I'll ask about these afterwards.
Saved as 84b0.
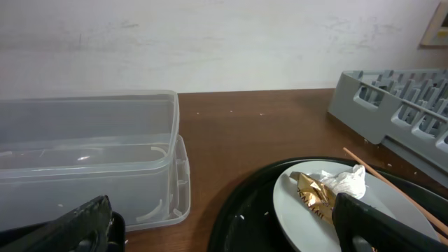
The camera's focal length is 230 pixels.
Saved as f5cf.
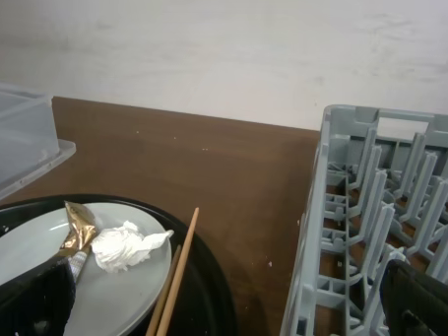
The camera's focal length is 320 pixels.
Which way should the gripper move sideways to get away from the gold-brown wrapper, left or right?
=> right
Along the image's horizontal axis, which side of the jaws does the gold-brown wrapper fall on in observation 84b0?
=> right
